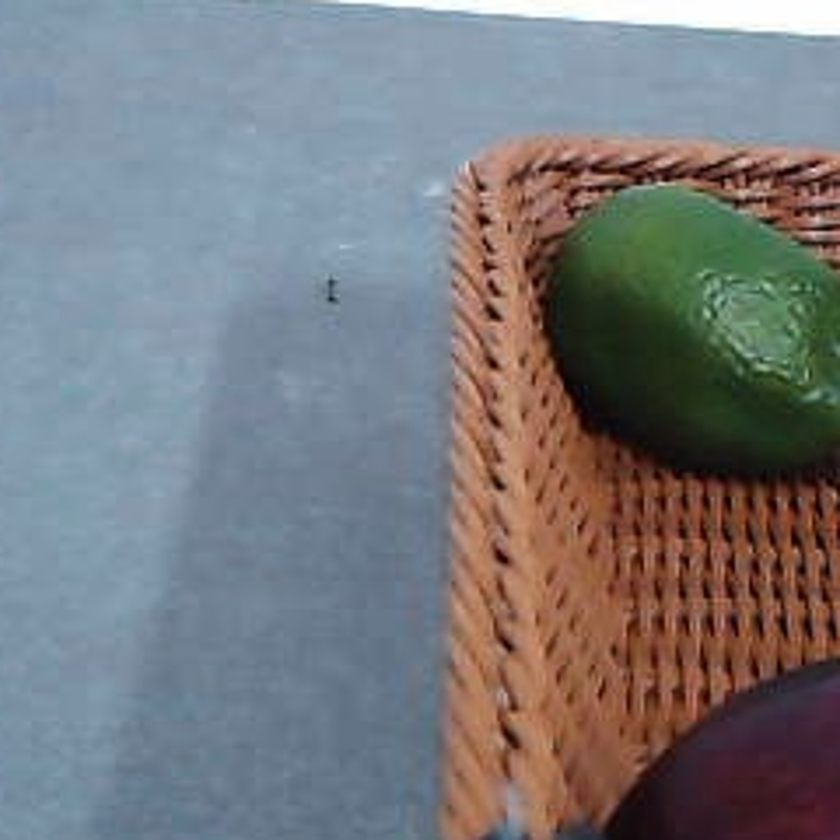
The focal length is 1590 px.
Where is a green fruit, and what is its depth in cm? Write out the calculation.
Location: (698, 323)
Endpoints: (656, 454), (768, 229)
Apparent span = sqrt((768 - 656)**2 + (454 - 229)**2) = 251 px
Physical span ~ 5.7 cm
Distance = focal length * physical span / apparent span = 1590 * 5.7 / 251 = 36.1 cm
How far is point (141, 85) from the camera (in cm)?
60.0
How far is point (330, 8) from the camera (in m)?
0.705
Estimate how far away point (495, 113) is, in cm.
60.5
